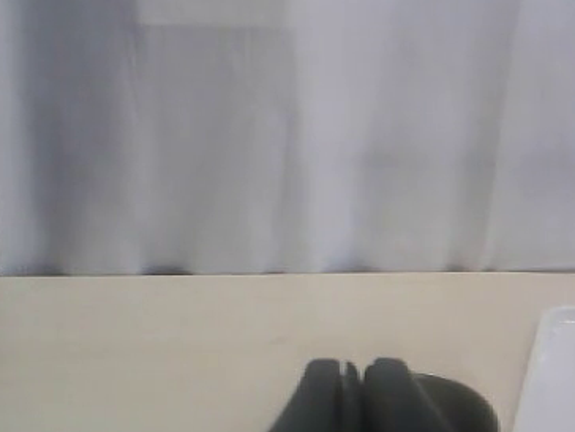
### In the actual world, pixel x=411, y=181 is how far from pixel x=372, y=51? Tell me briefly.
Roughly 4.6 inches.

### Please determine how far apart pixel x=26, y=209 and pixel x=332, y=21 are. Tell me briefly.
About 11.7 inches, straight-line.

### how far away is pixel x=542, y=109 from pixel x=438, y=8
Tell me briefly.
Looks like 4.8 inches.

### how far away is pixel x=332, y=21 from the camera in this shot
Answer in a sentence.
The depth is 24.2 inches.

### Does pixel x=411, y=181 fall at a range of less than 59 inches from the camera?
Yes

